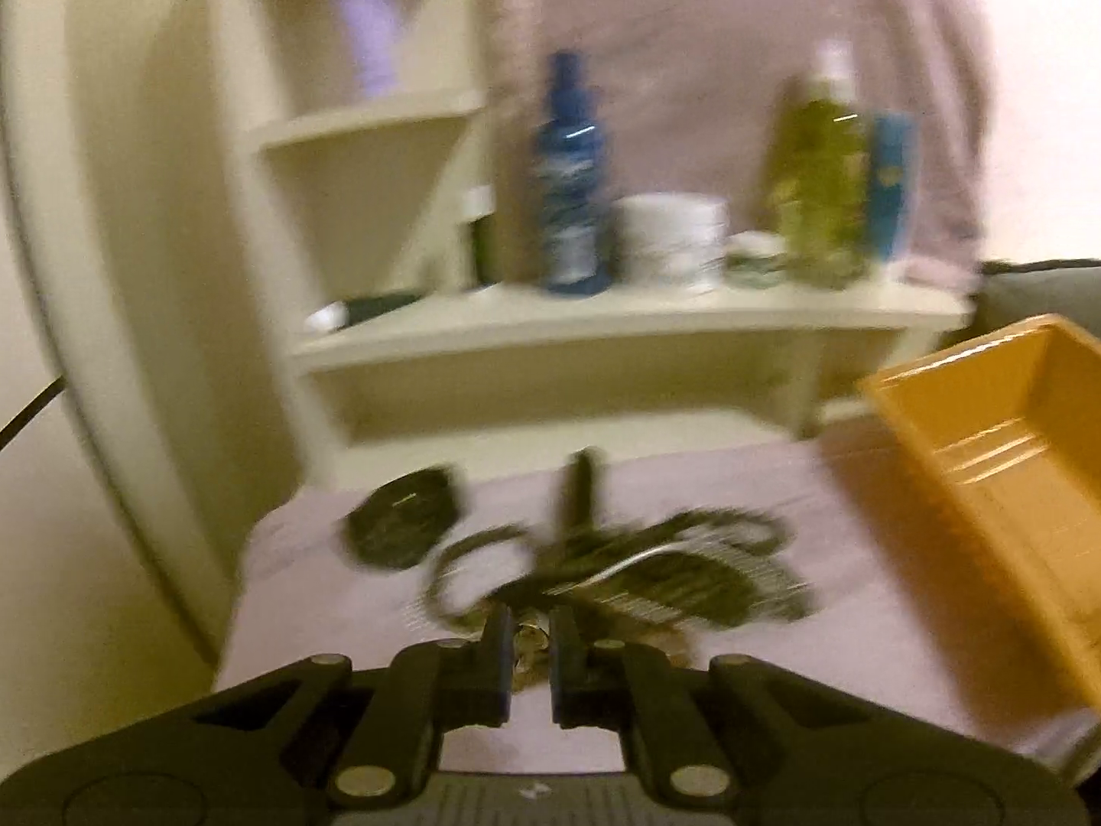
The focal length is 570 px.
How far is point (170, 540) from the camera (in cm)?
42.7
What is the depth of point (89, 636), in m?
0.327
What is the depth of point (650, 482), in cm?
33.4
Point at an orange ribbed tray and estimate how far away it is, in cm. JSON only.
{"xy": [1023, 500], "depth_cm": 27.2}
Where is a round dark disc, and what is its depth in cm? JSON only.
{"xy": [400, 523], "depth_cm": 28.3}
